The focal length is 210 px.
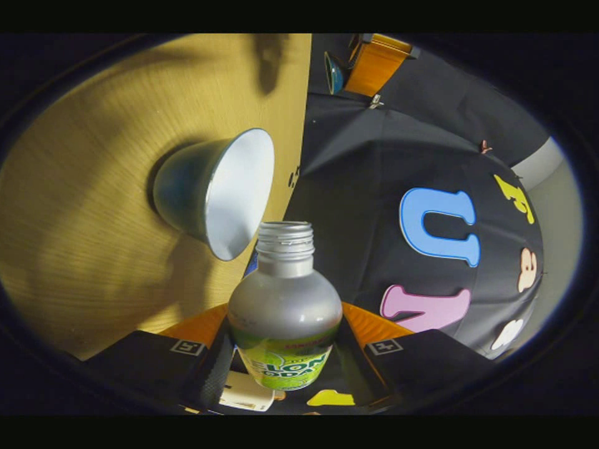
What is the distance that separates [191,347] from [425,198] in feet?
2.04

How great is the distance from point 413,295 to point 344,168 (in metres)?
0.46

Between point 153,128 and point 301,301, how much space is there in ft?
0.41

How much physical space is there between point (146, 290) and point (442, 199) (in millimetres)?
674

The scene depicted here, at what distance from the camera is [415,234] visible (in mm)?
493

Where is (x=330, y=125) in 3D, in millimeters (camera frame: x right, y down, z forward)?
(99, -344, 528)

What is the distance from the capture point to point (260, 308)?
0.08 m

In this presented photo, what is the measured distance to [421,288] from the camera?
0.44 meters

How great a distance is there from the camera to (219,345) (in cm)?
7.4

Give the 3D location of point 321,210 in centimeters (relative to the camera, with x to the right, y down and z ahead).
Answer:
(6.4, -4.7, 58.0)

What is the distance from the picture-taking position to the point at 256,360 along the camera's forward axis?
8.9 cm

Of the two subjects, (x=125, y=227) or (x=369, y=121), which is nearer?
(x=125, y=227)

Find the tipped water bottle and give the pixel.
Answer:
(284,312)

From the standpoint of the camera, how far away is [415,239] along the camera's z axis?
19.25 inches

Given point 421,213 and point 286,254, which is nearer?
point 286,254

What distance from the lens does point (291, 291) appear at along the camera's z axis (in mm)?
86

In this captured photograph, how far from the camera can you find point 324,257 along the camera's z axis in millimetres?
526

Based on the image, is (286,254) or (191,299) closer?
(286,254)
